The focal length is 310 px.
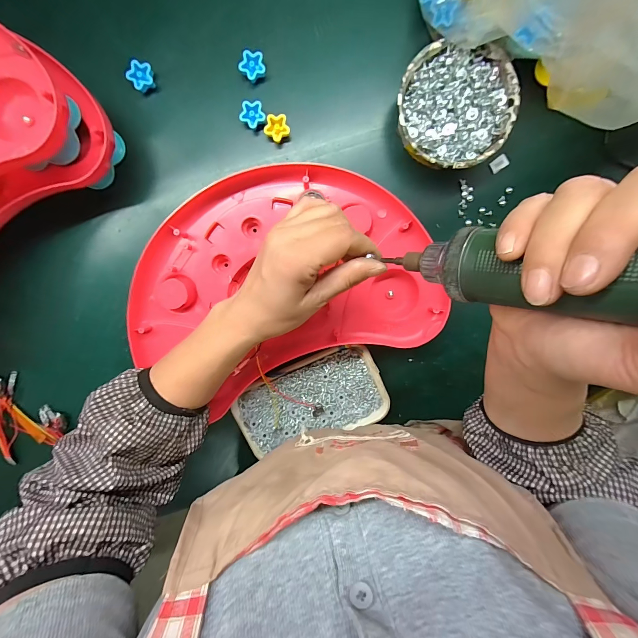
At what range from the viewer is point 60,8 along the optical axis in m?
0.329

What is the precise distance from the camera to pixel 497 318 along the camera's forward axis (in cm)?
18.7

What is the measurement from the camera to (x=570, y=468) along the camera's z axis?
23.9 cm

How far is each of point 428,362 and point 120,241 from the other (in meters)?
0.401

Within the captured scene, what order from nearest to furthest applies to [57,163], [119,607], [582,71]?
[119,607] → [582,71] → [57,163]

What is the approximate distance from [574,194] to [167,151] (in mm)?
382

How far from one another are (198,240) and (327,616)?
1.065ft

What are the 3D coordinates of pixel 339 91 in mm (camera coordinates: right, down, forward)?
(23, -253, 346)

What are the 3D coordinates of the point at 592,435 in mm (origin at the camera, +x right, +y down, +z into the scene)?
(211, 90, 240)

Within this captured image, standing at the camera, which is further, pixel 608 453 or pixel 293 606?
pixel 608 453

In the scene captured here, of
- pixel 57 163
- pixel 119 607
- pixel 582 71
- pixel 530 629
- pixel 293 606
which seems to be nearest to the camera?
pixel 530 629

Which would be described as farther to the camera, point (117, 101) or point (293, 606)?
point (117, 101)

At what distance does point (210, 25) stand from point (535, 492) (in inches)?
21.82

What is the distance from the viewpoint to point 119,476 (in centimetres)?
24.2

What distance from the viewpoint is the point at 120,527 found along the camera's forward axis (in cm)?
23.6

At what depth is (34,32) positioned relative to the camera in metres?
0.325

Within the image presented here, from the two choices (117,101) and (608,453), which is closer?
(608,453)

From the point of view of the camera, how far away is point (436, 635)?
14.8 centimetres

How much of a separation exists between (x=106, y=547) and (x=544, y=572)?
278 millimetres

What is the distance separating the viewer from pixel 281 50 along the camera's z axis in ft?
1.109

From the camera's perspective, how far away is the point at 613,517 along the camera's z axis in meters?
0.214

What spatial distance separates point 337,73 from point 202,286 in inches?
10.95

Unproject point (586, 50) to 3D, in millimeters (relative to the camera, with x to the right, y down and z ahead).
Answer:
(184, -184, 213)
